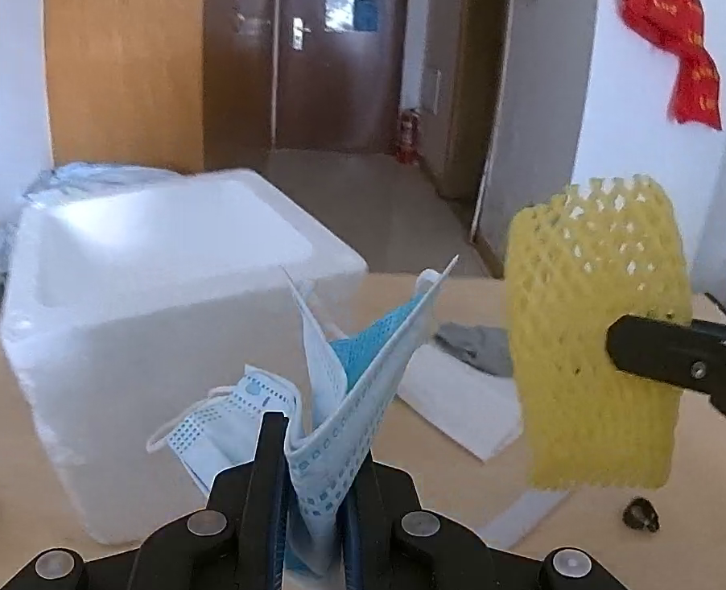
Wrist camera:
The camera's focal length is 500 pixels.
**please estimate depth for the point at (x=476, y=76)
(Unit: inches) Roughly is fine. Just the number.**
108

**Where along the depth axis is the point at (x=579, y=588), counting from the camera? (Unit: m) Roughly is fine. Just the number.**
0.06

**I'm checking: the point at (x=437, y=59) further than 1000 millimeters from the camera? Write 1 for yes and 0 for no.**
1

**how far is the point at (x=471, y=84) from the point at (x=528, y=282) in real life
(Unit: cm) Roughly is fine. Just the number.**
294

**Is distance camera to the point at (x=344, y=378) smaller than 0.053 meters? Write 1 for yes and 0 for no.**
0

